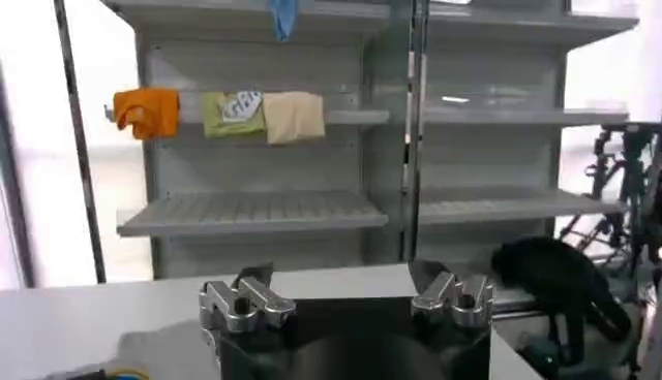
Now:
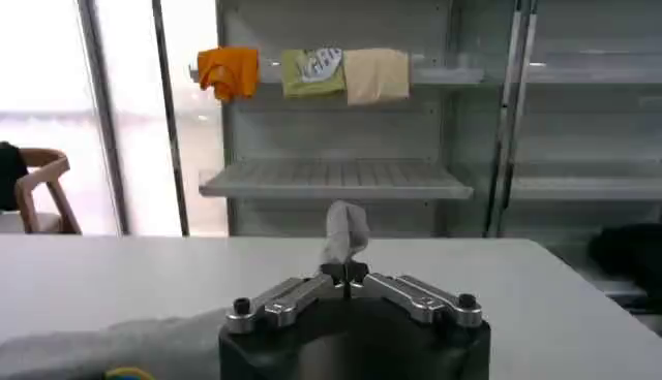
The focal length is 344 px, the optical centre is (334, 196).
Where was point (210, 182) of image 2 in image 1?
[130, 221]
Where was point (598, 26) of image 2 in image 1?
[482, 74]
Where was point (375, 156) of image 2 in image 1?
[301, 188]
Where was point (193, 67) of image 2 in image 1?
[110, 107]
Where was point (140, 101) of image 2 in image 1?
[47, 141]
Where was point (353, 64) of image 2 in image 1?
[272, 106]
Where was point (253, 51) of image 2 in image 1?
[173, 92]
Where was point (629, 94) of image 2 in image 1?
[511, 129]
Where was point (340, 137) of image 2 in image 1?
[266, 172]
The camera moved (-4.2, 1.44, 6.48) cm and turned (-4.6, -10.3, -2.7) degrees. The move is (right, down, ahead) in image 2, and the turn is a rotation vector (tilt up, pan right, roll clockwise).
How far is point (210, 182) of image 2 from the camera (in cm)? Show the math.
Match in image 1: (130, 221)
Lens distortion: small
Corrected for the turn = (130, 221) rotated by (4.6, 10.3, 2.7) degrees = (206, 185)
Disparity in x = 206 - 210 = -4 px, too small to triangulate
Depth by eye ≈ 117.1 cm
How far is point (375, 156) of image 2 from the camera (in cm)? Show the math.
Match in image 1: (301, 188)
Lens distortion: small
Corrected for the turn = (301, 188) rotated by (4.6, 10.3, 2.7) degrees = (364, 160)
Disparity in x = 364 - 375 = -11 px
Pixels from centre = 364 - 334 = 30 px
Depth = (focal length × move right - pixels from centre × move ahead) / disparity = (344 × (-4.2) - 30 × 6.48) / (-11) = (-1444.8 - 194.4) / (-11) = -1639.2 / (-11) = 149.0 cm
